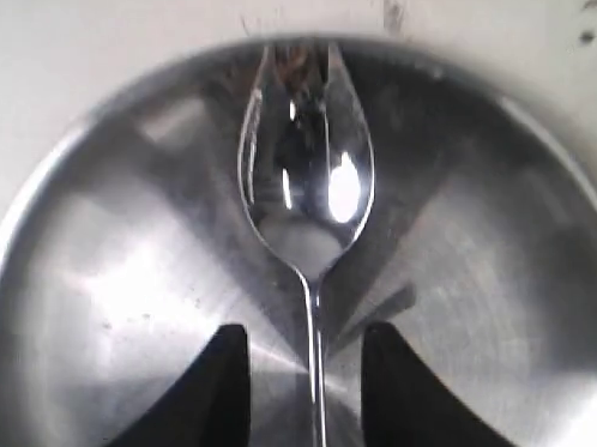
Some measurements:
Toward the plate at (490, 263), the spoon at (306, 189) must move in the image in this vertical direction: down.
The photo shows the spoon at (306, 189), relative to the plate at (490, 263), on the left.
